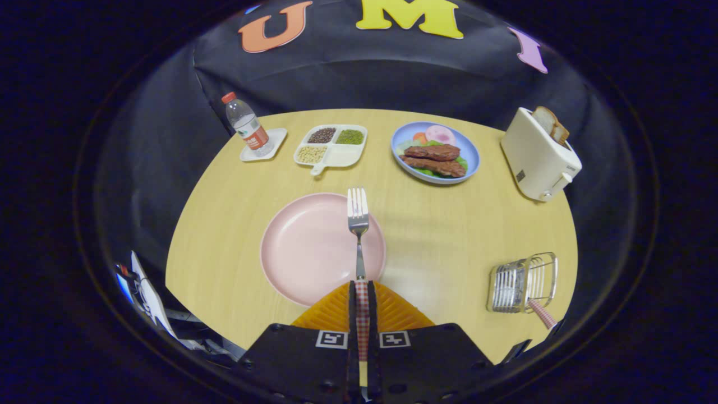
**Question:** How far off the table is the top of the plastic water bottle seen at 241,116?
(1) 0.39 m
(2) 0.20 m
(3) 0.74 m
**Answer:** 2

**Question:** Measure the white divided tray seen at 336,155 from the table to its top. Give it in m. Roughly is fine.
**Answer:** 0.02 m

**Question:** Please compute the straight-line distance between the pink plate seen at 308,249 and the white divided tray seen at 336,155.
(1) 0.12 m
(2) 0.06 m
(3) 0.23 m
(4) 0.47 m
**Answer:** 3

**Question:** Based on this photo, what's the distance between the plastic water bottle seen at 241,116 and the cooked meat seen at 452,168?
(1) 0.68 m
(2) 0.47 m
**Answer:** 2

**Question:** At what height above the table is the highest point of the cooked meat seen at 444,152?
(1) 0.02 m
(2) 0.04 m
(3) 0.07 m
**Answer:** 2

